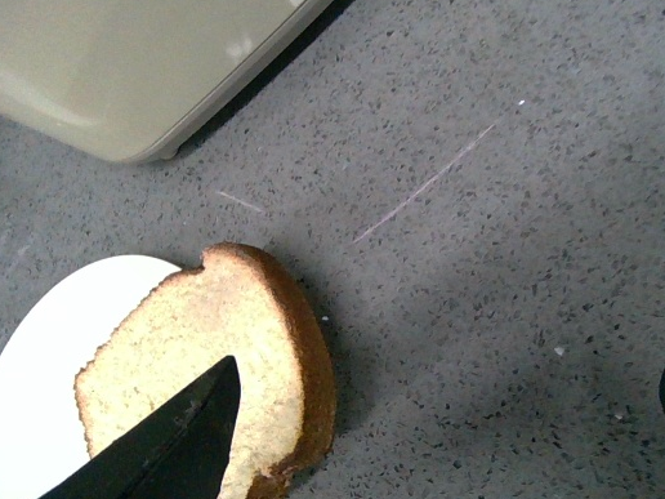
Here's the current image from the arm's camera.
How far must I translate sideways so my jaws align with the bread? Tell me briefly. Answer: About 6.7cm left.
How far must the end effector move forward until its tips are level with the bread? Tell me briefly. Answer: Approx. 7.7cm.
